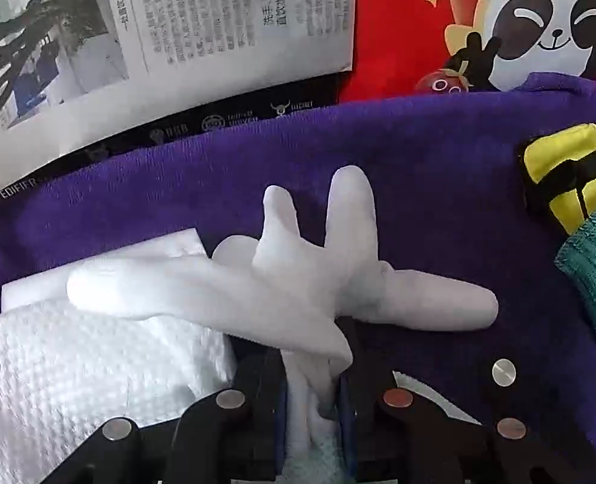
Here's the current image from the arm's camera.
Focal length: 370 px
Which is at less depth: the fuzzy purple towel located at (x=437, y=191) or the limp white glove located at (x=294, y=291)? The limp white glove
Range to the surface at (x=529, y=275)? 13.4 cm
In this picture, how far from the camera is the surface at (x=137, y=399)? 8.6 cm
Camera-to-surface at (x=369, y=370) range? 9.1 cm
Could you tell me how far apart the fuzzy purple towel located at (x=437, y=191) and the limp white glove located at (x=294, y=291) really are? 9.1 cm
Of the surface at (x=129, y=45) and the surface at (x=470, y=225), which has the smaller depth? The surface at (x=129, y=45)
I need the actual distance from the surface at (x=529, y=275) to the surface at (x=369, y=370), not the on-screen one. 9.2 cm
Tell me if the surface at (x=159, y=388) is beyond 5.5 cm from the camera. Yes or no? Yes
